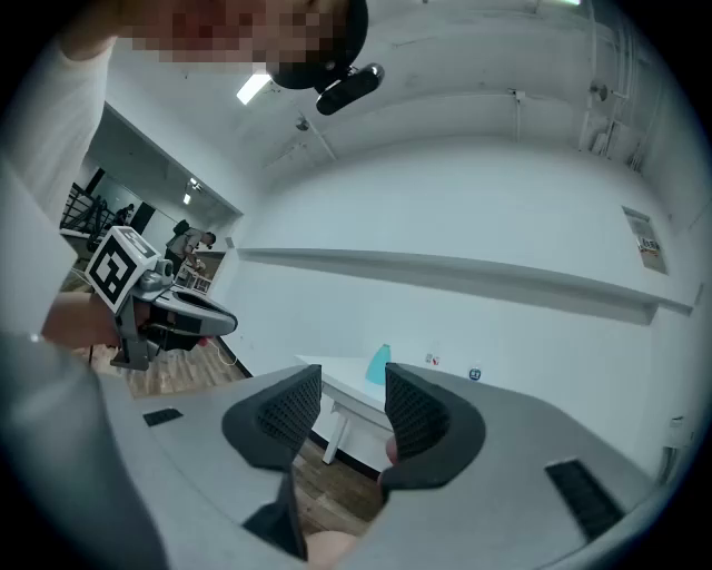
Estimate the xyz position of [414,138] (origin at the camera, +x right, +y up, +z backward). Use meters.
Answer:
(0.750, 1.811, -1.660)

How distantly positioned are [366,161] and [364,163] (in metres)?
0.031

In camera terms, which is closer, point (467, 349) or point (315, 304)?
point (467, 349)

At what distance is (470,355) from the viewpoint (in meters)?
0.813

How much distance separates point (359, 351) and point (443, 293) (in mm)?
692

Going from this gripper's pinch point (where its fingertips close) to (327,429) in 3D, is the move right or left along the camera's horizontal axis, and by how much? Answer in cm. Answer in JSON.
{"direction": "left", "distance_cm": 18.1}

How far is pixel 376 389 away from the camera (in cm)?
47.4

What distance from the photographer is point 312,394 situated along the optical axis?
0.297 feet

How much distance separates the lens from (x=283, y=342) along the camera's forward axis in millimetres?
1459

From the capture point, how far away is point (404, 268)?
123.3 centimetres

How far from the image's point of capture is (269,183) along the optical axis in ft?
9.699

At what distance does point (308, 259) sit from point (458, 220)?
143.5 cm

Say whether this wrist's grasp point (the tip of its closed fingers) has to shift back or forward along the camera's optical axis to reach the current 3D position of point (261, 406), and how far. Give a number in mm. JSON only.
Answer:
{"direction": "back", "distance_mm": 54}

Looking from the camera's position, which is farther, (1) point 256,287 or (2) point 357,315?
(1) point 256,287

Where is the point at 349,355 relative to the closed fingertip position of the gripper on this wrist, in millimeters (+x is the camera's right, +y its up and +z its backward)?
(-28, -470, -1036)

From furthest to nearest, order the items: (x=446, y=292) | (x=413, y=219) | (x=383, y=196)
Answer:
(x=383, y=196) → (x=413, y=219) → (x=446, y=292)

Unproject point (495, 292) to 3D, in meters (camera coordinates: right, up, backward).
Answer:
(0.885, -0.061, -0.872)

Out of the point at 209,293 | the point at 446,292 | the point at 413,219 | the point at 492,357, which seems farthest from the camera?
the point at 209,293

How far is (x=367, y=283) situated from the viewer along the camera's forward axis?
1322 millimetres

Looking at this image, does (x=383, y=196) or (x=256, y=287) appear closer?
(x=383, y=196)

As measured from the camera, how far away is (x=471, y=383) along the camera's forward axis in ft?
0.240

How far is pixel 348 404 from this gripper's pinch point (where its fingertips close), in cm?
44.5

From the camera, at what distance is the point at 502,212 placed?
0.878 m

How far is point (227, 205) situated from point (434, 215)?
3.333 metres

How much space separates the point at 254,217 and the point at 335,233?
89.60 inches

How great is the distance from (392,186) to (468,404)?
1.707 meters

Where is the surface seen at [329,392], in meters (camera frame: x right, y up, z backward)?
(-0.078, -0.346, -0.470)
